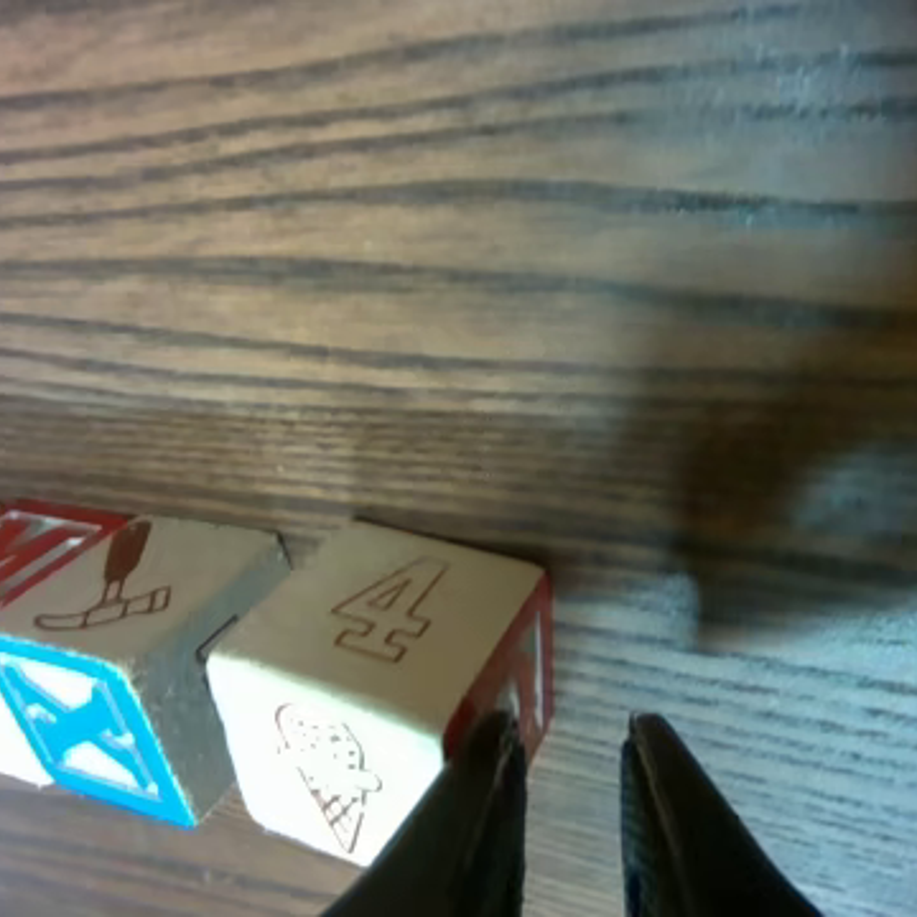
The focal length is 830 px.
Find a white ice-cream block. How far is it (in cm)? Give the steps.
Pixel: (398, 640)
Opposite edges: (237, 774), (539, 571)
Size in pixels = √((539 - 237)² + (774 - 571)²) = 364 px
Real size ≈ 4.5 cm
Distance from the camera = focal length × real size / size in pixels = 830 × 4.5 / 364 = 10.3 cm
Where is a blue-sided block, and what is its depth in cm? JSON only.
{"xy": [70, 691], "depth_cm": 10.7}
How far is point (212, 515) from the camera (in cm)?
12.7
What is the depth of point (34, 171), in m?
0.107
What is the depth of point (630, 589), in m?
0.104
